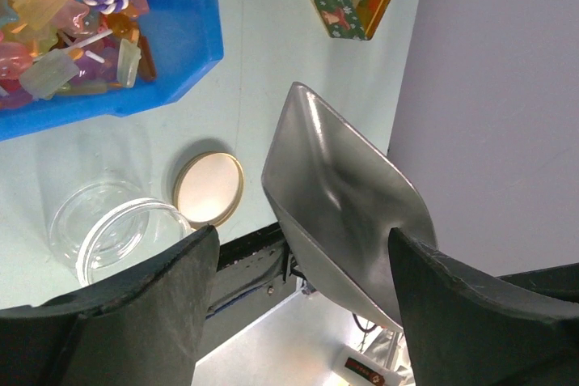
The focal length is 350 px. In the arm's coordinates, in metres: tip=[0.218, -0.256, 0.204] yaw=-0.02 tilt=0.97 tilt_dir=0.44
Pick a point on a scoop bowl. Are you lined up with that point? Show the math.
Scoop bowl: pixel (341, 208)
Where the gripper would land if it went straight down: (85, 137)
Offset right in the picture ≈ 0.042 m
Offset up in the picture ≈ -0.010 m
Picture right, in the arm's axes = (cos(yaw), sin(yaw)) = (cos(-0.02), sin(-0.02)) = (1.000, -0.020)
Picture up, in the arm's axes = (-sin(yaw), cos(yaw)) = (0.020, 1.000)
Move = offset right × picture right + offset up × picture up = 0.042 × (1.000, -0.020) + (-0.010) × (0.020, 1.000) = (0.042, -0.011) m
Target = tip + move = (0.218, -0.256) + (0.042, -0.011) = (0.260, -0.267) m
Length of the move = √(0.042² + (-0.011)²) = 0.043 m
Lined up (within 0.02 m)? 0.043 ≥ 0.02, so no
